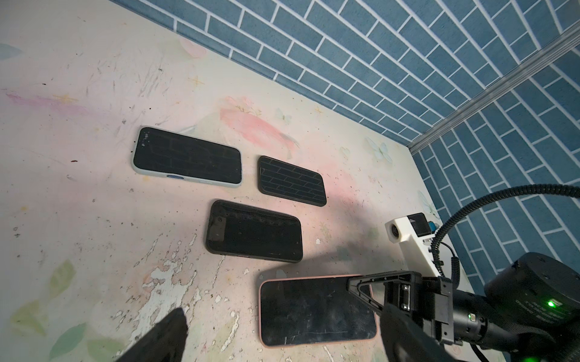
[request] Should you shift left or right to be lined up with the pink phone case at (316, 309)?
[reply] Right, as far as I can tell.
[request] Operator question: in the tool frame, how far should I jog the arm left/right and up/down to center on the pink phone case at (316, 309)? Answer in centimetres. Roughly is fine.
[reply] Go 5 cm right and 18 cm down.
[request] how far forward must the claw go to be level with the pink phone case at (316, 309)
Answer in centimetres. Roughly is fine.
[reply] 13 cm.
